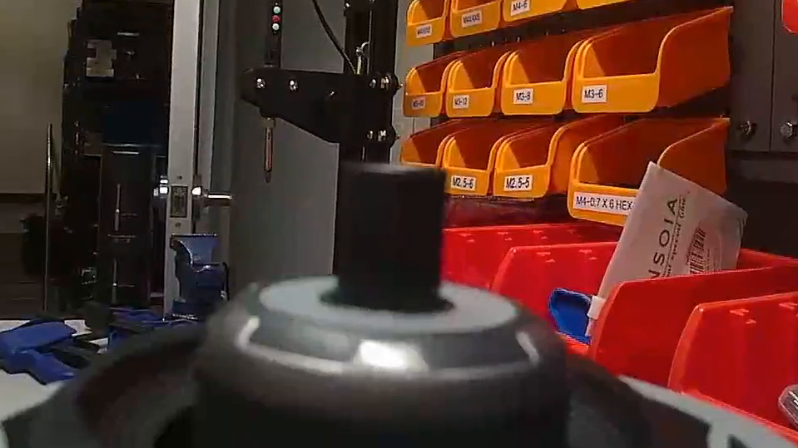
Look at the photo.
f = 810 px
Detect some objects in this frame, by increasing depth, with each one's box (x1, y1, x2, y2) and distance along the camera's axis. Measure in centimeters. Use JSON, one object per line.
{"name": "red plastic bin", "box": [441, 222, 619, 289], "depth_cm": 55.0}
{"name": "orange plastic bin", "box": [570, 7, 732, 114], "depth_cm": 59.5}
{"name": "orange plastic bin", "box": [566, 117, 730, 227], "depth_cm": 59.6}
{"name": "orange plastic bin", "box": [492, 116, 622, 199], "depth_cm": 67.2}

